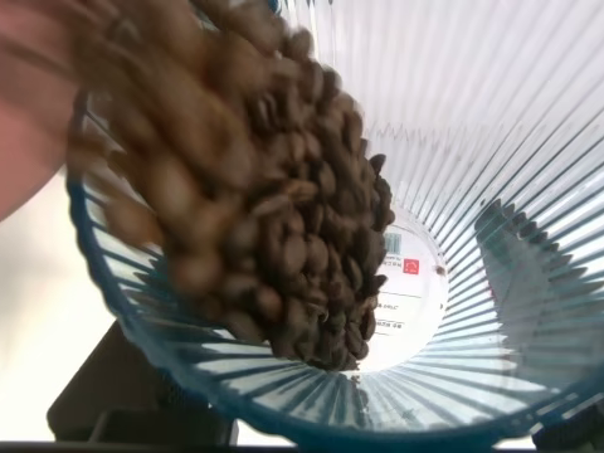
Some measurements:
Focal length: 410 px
Which sits further from the lens, the spot at pixel 32,251 or the spot at pixel 72,322?
spot at pixel 72,322

Which sits further from the lens, the spot at pixel 52,243 or the spot at pixel 13,161?
spot at pixel 52,243

Which sits further from the lens, the spot at pixel 54,386 or the spot at pixel 14,154?
spot at pixel 54,386

The spot at pixel 14,154 is how far from the spot at pixel 72,322 (mm)? Just the number.
174

If I'm looking through this camera, how far away is the spot at pixel 13,345 (mm)? Just the number.
203

